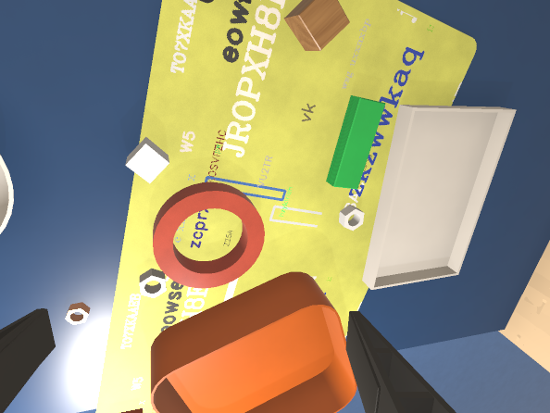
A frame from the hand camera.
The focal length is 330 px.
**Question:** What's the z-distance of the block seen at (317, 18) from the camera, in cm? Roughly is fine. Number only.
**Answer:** 27

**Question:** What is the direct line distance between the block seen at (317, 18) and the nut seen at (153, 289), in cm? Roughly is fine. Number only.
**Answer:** 31

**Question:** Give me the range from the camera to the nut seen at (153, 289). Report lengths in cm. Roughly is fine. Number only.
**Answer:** 35

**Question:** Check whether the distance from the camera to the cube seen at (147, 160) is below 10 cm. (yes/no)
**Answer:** no

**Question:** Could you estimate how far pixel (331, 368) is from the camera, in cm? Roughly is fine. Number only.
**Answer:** 51

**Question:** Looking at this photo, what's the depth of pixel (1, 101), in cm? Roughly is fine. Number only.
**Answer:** 25

